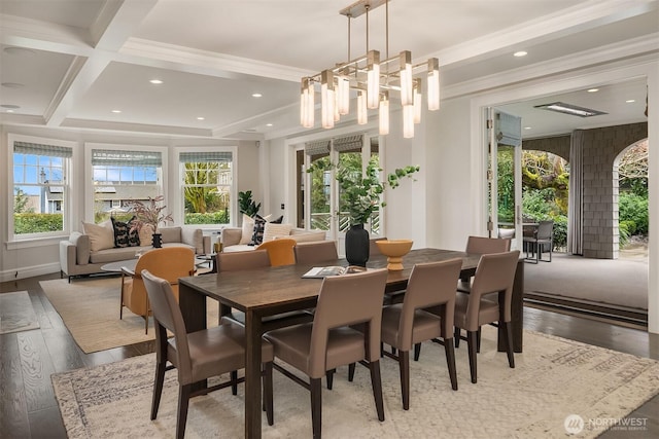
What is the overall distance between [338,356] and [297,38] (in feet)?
8.92

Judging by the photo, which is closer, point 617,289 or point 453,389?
point 453,389

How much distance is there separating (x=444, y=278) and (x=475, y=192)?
2.76 m

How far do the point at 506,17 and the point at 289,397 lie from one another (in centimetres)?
316

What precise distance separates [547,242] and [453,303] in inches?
263

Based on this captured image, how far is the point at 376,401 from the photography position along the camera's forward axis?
2396 mm

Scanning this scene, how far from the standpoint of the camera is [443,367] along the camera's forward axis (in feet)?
10.3

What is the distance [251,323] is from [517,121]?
5.19m

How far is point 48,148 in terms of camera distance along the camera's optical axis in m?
7.36

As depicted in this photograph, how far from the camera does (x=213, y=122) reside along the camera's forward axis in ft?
25.7

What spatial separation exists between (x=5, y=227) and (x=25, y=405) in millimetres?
5333

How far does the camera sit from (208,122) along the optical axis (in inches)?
308

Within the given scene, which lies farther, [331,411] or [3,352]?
[3,352]

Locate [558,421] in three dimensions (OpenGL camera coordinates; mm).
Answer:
(1241, -1093, -2373)

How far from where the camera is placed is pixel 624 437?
2.23m

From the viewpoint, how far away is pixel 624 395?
2.67 metres

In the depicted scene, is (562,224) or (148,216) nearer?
(148,216)

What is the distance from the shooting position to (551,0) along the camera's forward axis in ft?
10.1

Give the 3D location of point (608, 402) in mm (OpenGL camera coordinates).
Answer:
(1644, -1082, -2586)

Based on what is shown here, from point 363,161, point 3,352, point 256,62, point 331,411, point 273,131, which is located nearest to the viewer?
point 331,411

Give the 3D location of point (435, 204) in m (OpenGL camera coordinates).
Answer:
(1.34, 0.20, -5.55)

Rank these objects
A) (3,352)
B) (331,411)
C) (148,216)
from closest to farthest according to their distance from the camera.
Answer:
1. (331,411)
2. (3,352)
3. (148,216)

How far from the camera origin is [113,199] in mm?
8289
